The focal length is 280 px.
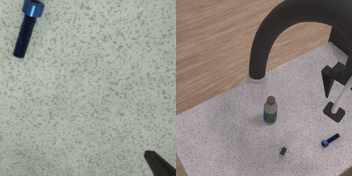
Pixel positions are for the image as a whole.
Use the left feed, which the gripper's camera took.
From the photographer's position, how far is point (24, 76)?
372 millimetres

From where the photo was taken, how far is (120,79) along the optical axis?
1.336 ft

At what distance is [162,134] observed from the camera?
48.1 centimetres

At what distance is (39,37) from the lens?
345 mm

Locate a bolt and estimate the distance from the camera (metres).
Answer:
[28,25], 0.313 metres
